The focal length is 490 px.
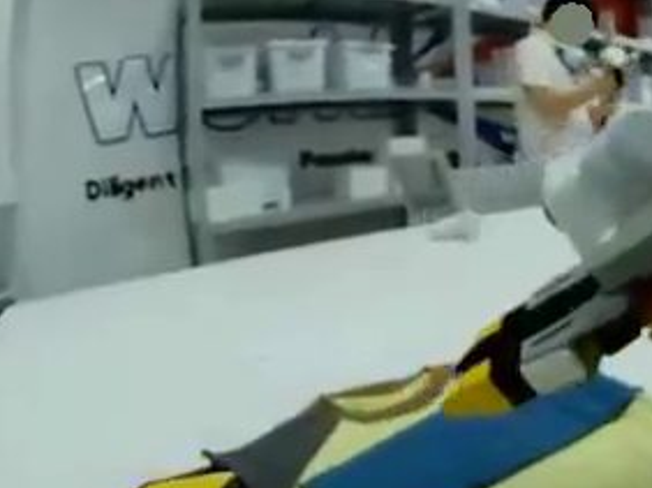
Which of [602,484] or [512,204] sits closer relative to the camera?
[602,484]

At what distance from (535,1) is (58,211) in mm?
3911

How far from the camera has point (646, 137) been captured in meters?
0.18

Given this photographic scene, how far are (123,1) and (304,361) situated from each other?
8.594ft

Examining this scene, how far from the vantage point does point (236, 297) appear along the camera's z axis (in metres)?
0.86

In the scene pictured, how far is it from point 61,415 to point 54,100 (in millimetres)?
2395

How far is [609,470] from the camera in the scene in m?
0.28

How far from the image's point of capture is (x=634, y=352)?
45.1 centimetres

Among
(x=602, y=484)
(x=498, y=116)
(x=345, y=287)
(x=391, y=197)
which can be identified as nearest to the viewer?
(x=602, y=484)

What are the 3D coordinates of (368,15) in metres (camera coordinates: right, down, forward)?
(0.199, -1.389, 2.770)

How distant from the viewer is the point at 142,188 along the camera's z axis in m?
2.59

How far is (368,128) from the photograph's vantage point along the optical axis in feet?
10.14

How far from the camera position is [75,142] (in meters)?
2.40

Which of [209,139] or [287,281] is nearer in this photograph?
[287,281]

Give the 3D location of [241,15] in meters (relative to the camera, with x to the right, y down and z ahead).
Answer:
(-0.526, -1.241, 2.500)

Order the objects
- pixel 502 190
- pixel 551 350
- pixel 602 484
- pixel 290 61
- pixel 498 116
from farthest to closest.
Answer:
pixel 498 116 > pixel 290 61 > pixel 502 190 > pixel 602 484 > pixel 551 350

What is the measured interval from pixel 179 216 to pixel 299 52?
3.664ft

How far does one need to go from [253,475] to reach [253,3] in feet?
8.00

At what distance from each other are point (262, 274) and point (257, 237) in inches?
69.68

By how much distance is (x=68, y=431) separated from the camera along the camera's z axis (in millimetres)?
441

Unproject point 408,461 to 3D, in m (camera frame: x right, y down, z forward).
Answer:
(0.055, 0.164, 0.342)

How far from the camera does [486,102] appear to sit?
3.27 metres

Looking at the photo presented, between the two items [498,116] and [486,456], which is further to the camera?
[498,116]
